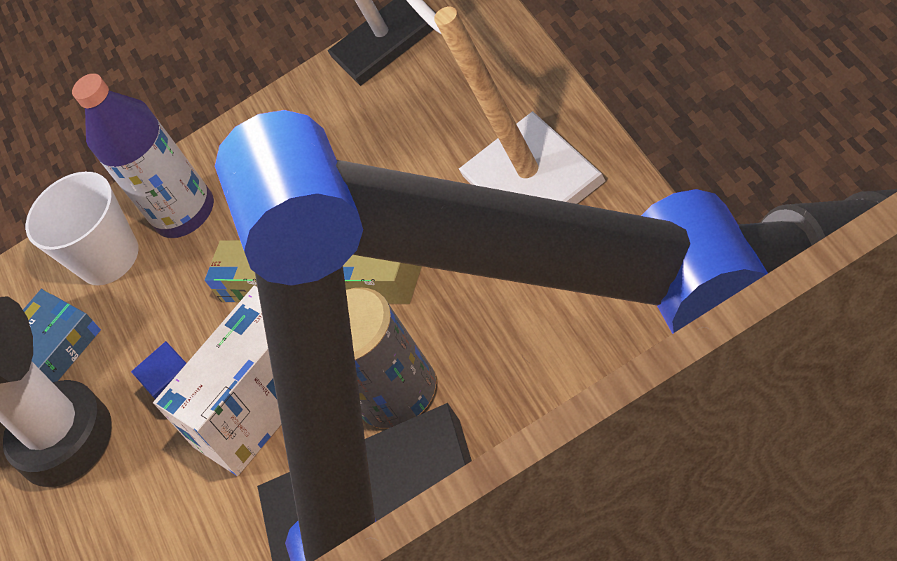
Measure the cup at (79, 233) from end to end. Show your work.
True size ≈ 11.0 cm
Edge pixels: (54, 182), (105, 284)
Apparent size = sqrt((105 - 54)^2 + (284 - 182)^2) = 114 px
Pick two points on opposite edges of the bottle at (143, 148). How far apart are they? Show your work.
True size ≈ 6.5 cm
Edge pixels: (111, 175), (166, 131)
Apparent size = sqrt((166 - 111)^2 + (175 - 131)^2) = 70 px
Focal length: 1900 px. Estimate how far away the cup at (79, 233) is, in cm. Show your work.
Distance = focal length * true size / apparent size = 1900 * 11.0 / 114 = 183.3 cm
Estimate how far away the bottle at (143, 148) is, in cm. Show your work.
Distance = focal length * true size / apparent size = 1900 * 6.5 / 70 = 176.4 cm
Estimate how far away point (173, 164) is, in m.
1.781
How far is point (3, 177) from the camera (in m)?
3.108
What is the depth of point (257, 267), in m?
1.041
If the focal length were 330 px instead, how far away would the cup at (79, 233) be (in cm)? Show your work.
Distance = focal length * true size / apparent size = 330 * 11.0 / 114 = 31.8 cm
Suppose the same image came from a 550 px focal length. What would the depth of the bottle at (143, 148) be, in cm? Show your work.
Distance = focal length * true size / apparent size = 550 * 6.5 / 70 = 51.1 cm
